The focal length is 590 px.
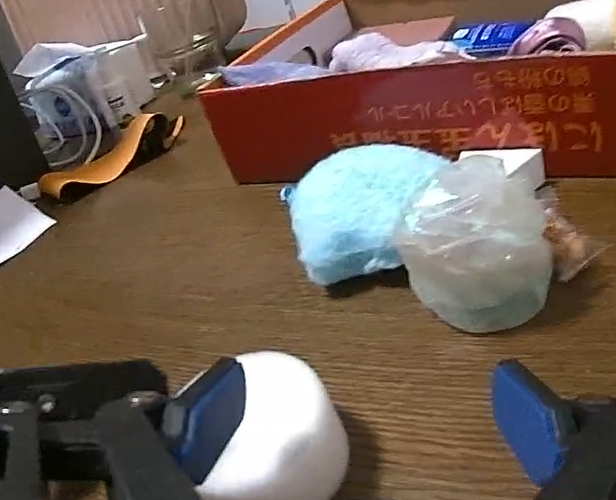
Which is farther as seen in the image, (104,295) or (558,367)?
(104,295)

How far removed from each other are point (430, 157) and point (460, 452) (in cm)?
15.1

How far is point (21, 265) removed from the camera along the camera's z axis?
41.4 centimetres

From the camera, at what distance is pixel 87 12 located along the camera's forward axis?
67.3 centimetres

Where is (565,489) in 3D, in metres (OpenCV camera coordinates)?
(0.030, 0.029, 0.063)

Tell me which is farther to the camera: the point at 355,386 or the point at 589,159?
the point at 589,159

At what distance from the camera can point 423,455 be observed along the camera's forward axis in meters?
0.19

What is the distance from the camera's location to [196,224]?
0.38m

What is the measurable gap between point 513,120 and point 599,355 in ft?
0.44

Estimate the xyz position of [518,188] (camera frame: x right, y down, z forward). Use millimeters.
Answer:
(83, -24, 223)

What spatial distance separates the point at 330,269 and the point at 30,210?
0.33 metres

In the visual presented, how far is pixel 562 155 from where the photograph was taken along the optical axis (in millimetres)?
280

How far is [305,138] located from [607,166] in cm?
17.2

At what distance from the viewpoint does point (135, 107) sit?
1.857 feet

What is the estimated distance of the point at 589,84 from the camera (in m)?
0.25

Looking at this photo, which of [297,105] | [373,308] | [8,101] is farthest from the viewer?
[8,101]

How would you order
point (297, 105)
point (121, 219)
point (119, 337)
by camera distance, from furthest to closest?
point (121, 219), point (297, 105), point (119, 337)

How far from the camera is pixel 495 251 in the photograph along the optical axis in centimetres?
20.3

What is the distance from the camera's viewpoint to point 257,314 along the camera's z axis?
0.28 m

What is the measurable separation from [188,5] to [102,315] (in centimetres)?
45.0

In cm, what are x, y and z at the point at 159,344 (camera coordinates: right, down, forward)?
(-7.3, 4.6, 28.3)

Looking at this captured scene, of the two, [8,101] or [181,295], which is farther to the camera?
[8,101]

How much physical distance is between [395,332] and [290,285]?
68mm
